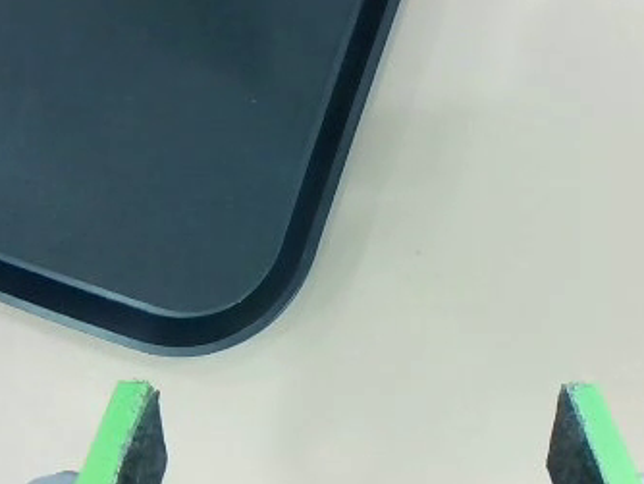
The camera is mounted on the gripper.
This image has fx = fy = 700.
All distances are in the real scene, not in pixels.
dist pixel (43, 97) to pixel (396, 270): 0.175 m
dist pixel (612, 213) to pixel (31, 373): 0.283 m
dist pixel (587, 334) to pixel (107, 128): 0.240 m
